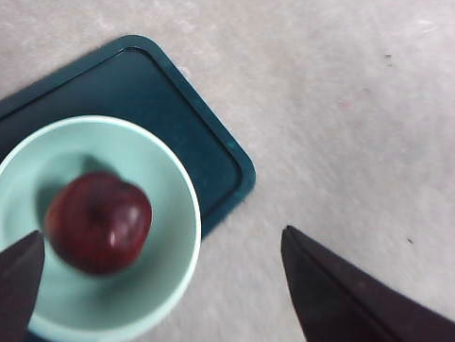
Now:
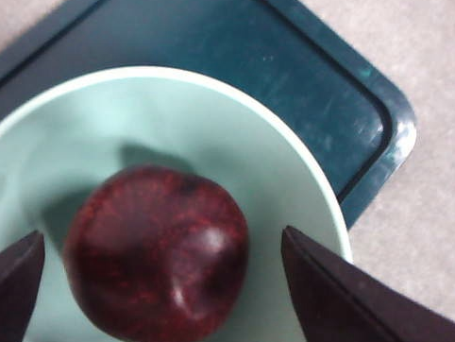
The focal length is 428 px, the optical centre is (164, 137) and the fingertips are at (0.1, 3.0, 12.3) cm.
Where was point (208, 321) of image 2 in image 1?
[127, 254]
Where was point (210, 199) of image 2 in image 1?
[134, 192]
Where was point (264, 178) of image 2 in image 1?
[165, 189]
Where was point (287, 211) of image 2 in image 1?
[174, 211]
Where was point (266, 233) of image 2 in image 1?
[161, 224]
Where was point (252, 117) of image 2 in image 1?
[162, 154]
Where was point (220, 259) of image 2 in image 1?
[136, 222]
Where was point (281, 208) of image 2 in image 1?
[171, 209]
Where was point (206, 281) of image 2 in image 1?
[127, 232]
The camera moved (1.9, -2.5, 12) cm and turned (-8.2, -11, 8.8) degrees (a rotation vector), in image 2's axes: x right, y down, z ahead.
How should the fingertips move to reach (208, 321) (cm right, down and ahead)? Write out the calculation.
Same point in image 1: (127, 254)
Lens distortion: small
Without the rotation = (127, 254) rotated by (8.2, 11, -8.8) degrees = (222, 189)
Disparity in y = 189 - 321 = -132 px
Pixels from centre = 189 - 137 = 52 px
Depth = (focal length · move down - pixels from centre · move ahead) / disparity = (428 · (-2.5) - 52 · 12) / (-132) = (-1070 - 624) / (-132) = -1694 / (-132) = 12.8 cm
Right of the camera = (x - centre x) · depth / focal length = (208 - 164) · 12.8 / 428 = 1.3 cm
Down from the camera = (y - centre y) · depth / focal length = (321 - 137) · 12.8 / 428 = 5.5 cm
Offset = (right, down, depth) - fingertips = (1.3, 5.5, 12.8) - (0.1, 3.0, 12.3) = (1.2, 2.5, 0.5) cm
Between the fingers? no
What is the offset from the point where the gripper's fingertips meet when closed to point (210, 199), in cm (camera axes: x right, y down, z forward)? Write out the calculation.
Same point in image 1: (134, 192)
Lens distortion: small
Without the rotation = (134, 192) rotated by (8.2, 11, -8.8) degrees = (220, 128)
Disparity in y = 128 - 199 = -71 px
Pixels from centre = 128 - 137 = -9 px
Depth = (focal length · move down - pixels from centre · move ahead) / disparity = (428 · (-2.5) - (-9) · 12) / (-71) = (-1070 - (-108)) / (-71) = -962 / (-71) = 13.5 cm
Right of the camera = (x - centre x) · depth / focal length = (210 - 164) · 13.5 / 428 = 1.5 cm
Down from the camera = (y - centre y) · depth / focal length = (199 - 137) · 13.5 / 428 = 2.0 cm
Offset = (right, down, depth) - fingertips = (1.5, 2.0, 13.5) - (0.1, 3.0, 12.3) = (1.4, -1.0, 1.2) cm
Between the fingers? maybe
